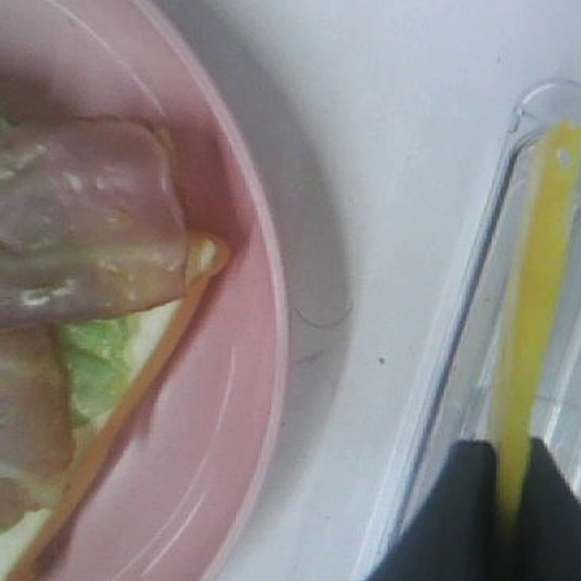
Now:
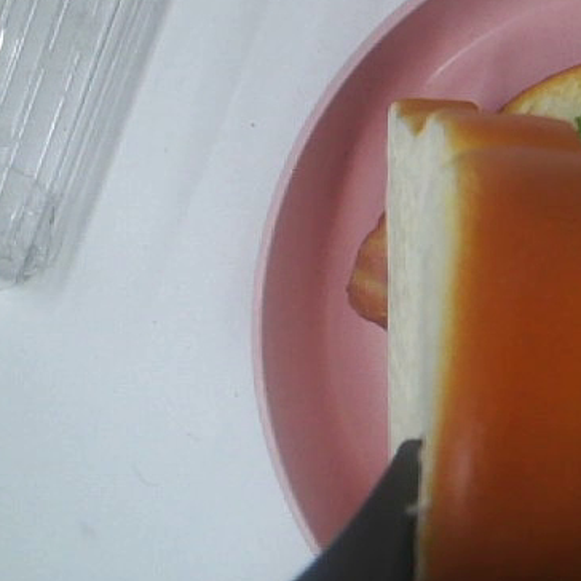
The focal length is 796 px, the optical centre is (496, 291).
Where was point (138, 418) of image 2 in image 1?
out of view
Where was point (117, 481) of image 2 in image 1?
out of view
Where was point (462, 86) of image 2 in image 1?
out of view
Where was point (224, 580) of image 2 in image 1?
out of view
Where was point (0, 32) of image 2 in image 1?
out of view
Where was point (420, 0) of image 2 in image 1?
out of view
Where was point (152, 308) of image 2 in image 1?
out of view
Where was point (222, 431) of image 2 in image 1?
out of view
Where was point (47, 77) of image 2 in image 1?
out of view
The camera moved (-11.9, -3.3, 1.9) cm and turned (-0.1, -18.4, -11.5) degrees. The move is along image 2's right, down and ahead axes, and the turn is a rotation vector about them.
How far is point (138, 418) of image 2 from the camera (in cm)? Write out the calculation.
In image 1: out of view, so can't triangulate
Depth by eye ≈ 26.1 cm
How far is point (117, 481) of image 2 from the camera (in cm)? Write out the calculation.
In image 1: out of view, so can't triangulate
Depth by eye ≈ 26.5 cm
